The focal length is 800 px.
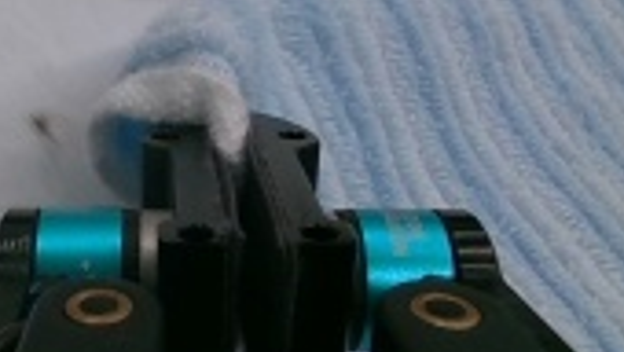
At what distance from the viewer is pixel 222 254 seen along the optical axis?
0.078m

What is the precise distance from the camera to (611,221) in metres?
0.166

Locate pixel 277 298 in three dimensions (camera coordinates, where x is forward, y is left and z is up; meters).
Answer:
(0.082, 0.004, -0.012)

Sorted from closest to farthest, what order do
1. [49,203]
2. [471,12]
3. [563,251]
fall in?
[49,203]
[563,251]
[471,12]

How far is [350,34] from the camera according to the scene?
16.1 cm

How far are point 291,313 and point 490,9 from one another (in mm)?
125

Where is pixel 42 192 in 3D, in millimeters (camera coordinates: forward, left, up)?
(115, 40, -3)

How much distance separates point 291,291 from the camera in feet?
0.259

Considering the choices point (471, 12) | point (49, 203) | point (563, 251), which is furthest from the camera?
point (471, 12)

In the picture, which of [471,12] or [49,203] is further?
[471,12]

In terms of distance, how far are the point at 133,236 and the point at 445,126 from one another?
9.2 cm

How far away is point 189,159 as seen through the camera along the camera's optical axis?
0.306 ft

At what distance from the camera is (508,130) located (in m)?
0.171

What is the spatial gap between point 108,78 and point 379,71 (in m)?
0.055

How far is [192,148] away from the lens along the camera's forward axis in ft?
0.316

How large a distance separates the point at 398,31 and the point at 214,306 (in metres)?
0.103

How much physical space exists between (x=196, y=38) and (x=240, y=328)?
5.4 centimetres

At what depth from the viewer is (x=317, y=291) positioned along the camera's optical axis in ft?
0.261

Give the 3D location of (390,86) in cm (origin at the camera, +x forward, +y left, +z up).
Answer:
(16.0, -1.4, 1.8)

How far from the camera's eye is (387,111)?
0.508 ft

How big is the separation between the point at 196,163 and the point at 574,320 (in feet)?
0.247
